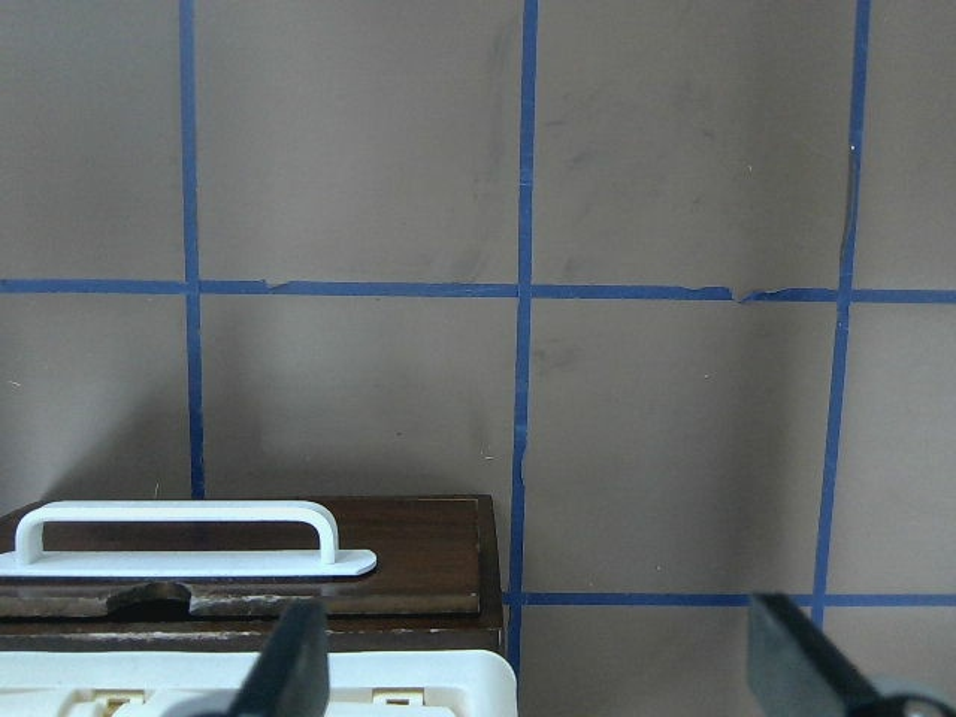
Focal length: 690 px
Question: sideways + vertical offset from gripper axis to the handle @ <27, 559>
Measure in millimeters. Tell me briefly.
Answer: Shift 251 mm left and 65 mm down.

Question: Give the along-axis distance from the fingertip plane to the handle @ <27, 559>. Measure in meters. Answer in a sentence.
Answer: The approach depth from the fingertips to the handle @ <27, 559> is about 0.197 m.

